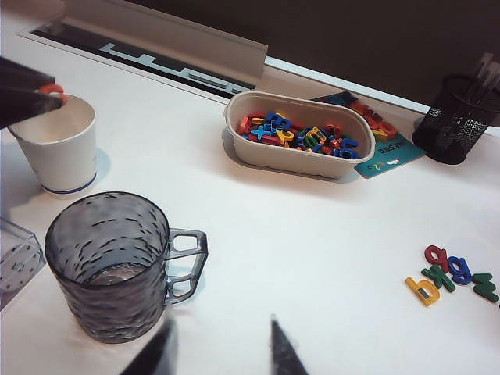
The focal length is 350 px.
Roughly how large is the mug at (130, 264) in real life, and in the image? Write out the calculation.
Actual span ≈ 10.6 cm
Edges: (79, 200), (163, 306)
Span in the image = √((163 − 79)² + (306 − 200)²) = 135 px
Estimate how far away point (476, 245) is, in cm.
42.1
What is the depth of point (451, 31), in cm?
50.5
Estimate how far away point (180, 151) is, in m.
0.444
